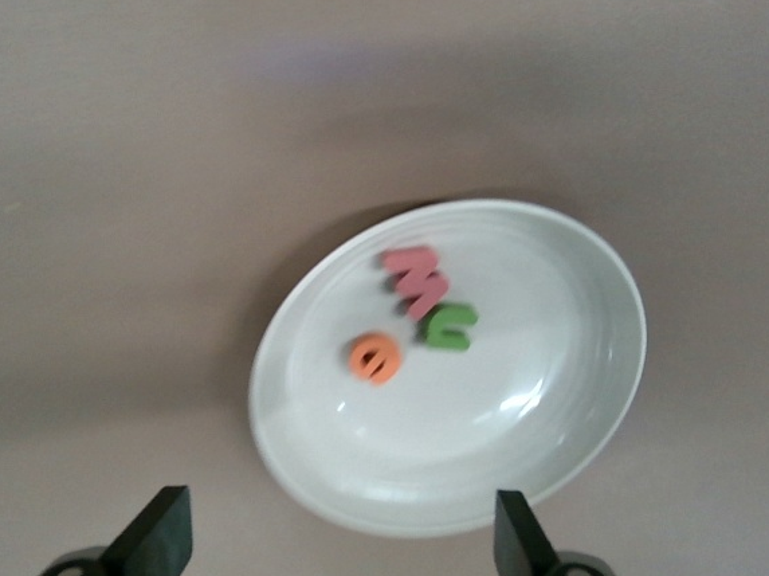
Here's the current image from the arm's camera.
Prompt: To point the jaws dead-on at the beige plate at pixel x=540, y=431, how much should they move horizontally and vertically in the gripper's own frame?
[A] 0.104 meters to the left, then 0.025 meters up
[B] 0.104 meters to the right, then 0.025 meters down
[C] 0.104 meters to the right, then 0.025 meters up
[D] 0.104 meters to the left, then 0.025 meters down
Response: B

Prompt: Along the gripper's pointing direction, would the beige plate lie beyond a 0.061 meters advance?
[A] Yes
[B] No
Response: A

